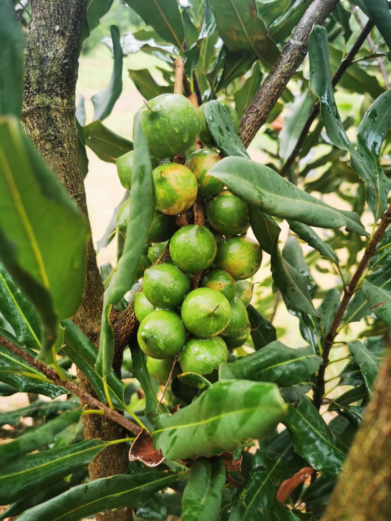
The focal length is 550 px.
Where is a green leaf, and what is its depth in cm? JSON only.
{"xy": [131, 244], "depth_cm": 25.0}
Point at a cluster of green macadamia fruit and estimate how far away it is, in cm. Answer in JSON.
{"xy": [189, 248], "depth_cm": 31.2}
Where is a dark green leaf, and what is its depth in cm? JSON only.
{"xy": [280, 195], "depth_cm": 29.1}
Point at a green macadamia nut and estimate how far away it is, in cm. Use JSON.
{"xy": [170, 125], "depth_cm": 30.8}
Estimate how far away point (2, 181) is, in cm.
20.2
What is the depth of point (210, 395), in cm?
25.3
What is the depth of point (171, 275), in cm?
32.0
